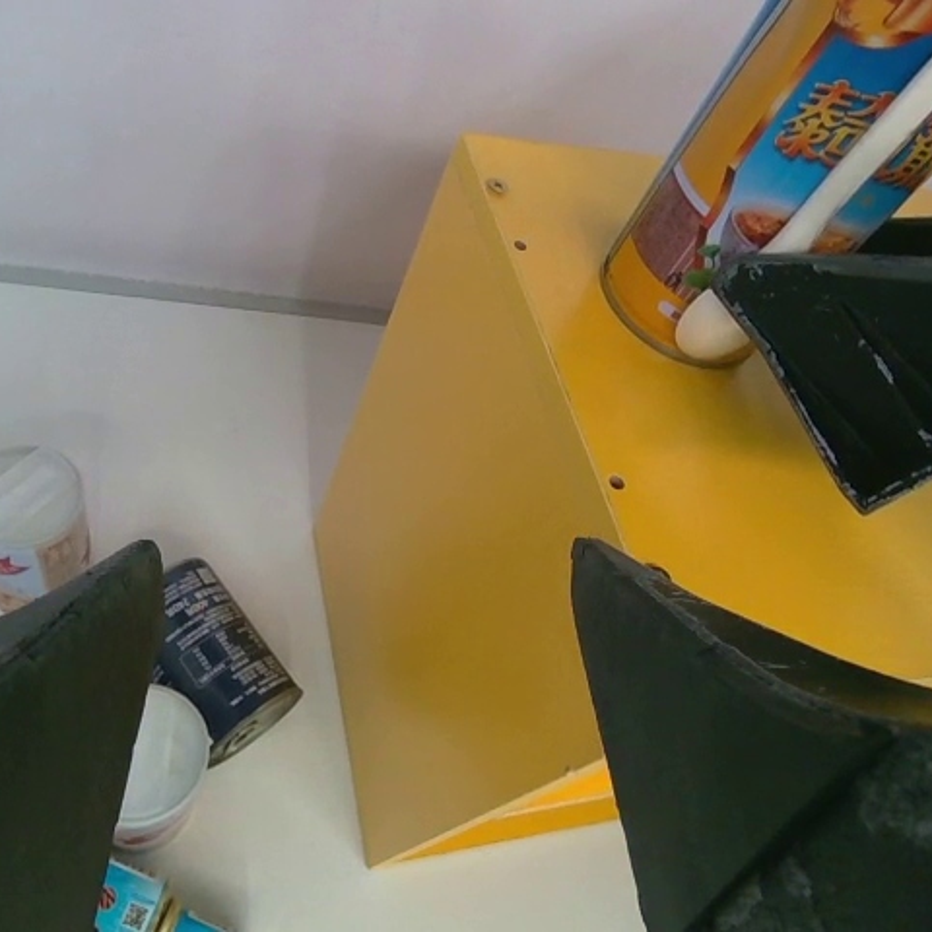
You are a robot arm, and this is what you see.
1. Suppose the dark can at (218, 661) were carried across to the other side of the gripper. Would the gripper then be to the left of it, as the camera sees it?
yes
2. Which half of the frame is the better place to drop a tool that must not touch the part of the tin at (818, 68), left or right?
left
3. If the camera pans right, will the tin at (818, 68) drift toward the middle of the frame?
yes
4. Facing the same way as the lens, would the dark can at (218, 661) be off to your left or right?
left
